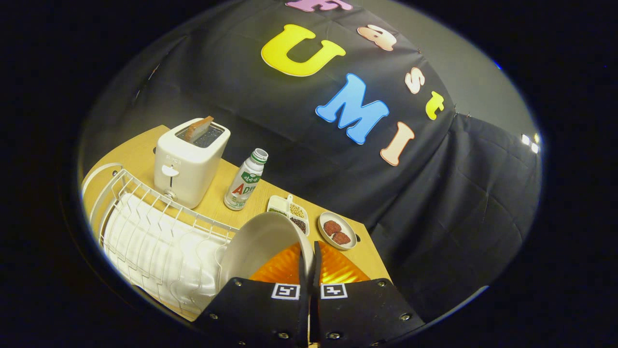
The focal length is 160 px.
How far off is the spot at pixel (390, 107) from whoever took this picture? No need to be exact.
Approx. 70 centimetres

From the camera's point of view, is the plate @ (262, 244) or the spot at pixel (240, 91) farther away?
The spot at pixel (240, 91)

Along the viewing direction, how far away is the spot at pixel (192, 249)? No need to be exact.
Approx. 20 centimetres

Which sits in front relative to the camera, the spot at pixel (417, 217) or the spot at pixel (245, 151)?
The spot at pixel (245, 151)

